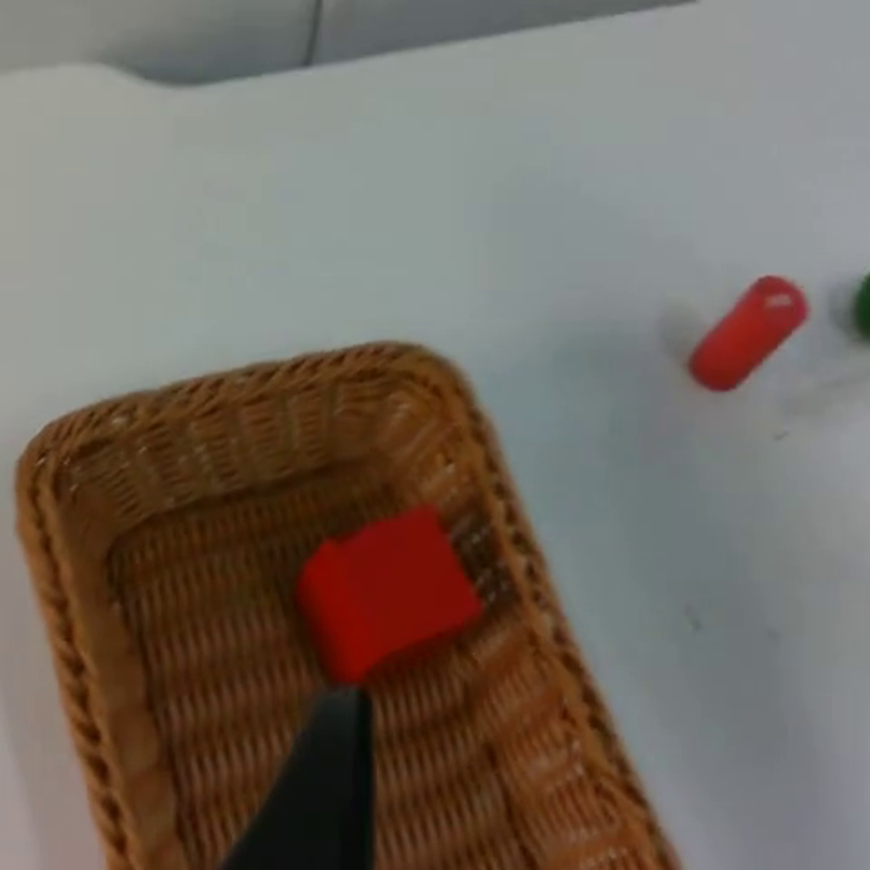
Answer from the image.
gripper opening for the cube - 6.5 cm.
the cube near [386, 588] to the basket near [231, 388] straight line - 10.3 cm.
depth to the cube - 41.7 cm.
